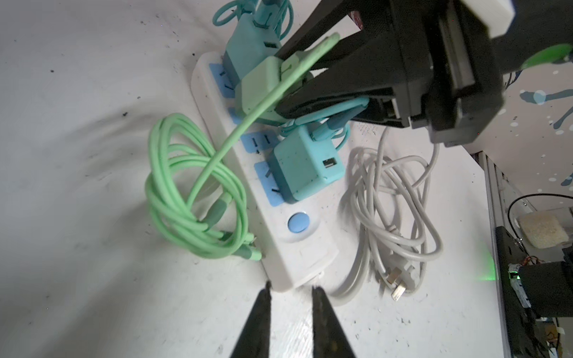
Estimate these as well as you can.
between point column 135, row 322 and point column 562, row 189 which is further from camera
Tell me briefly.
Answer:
Point column 562, row 189 is more distant.
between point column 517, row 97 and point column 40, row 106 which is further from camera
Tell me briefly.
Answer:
Point column 517, row 97 is more distant.
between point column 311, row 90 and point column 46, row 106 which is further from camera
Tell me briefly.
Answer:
Point column 46, row 106 is more distant.
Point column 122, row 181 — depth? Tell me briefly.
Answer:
15.5 cm, roughly.
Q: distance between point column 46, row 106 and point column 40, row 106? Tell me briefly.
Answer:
0.3 cm or so.
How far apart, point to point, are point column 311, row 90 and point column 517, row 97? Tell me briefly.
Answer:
The distance is about 58.4 cm.
